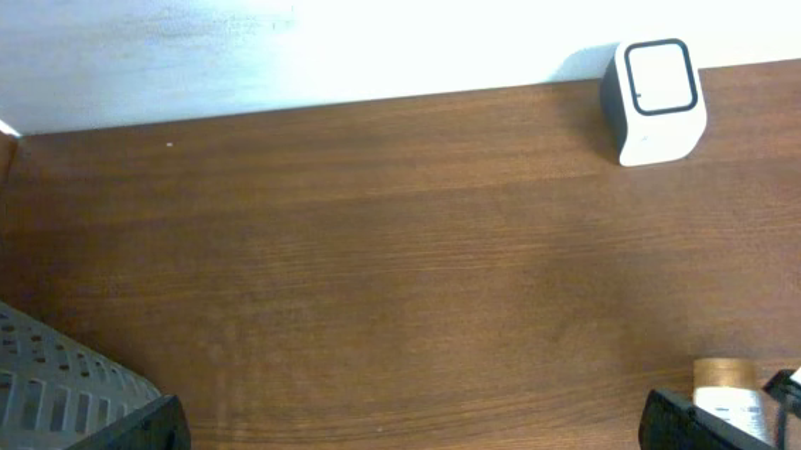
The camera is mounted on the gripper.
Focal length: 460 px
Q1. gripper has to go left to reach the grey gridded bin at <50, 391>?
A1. yes

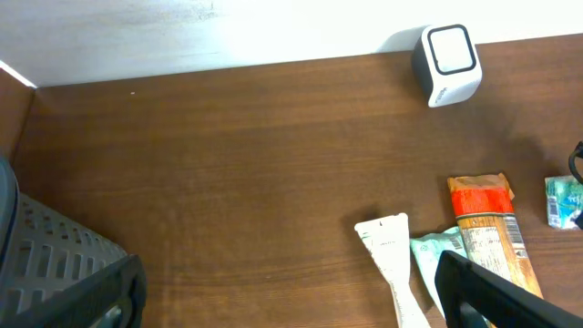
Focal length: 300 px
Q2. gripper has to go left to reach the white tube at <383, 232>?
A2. no

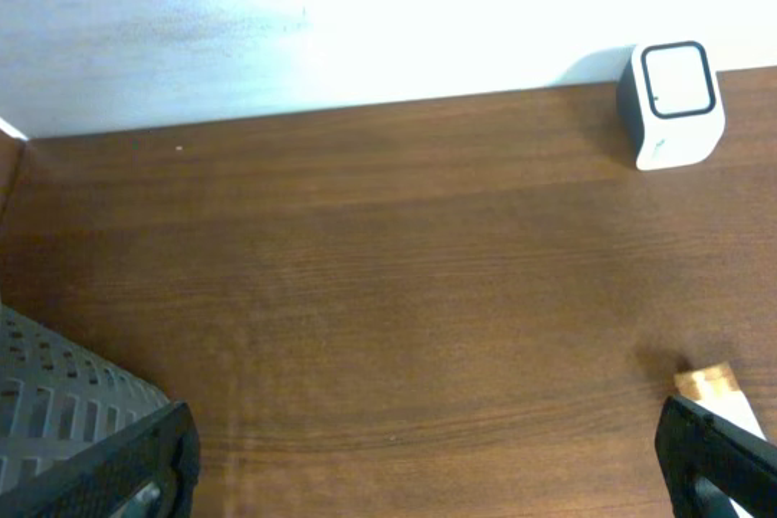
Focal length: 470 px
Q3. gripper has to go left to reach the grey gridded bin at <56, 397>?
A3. yes

